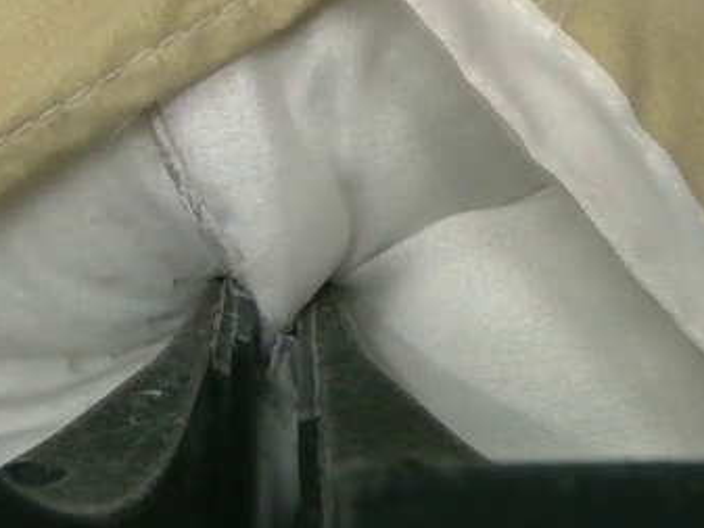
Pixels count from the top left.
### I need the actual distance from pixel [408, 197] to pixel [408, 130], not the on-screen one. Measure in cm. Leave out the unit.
0.9

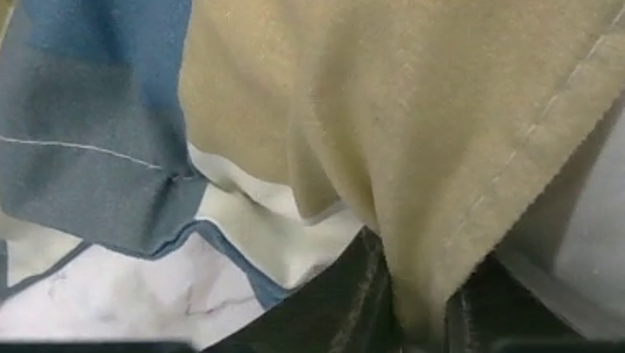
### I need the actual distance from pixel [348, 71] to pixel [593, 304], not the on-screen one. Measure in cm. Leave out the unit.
5.4

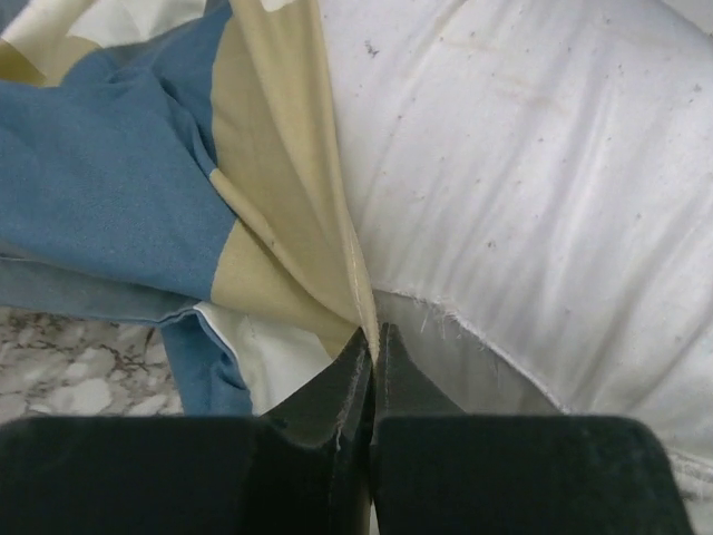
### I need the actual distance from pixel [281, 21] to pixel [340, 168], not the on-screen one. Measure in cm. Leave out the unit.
6.2

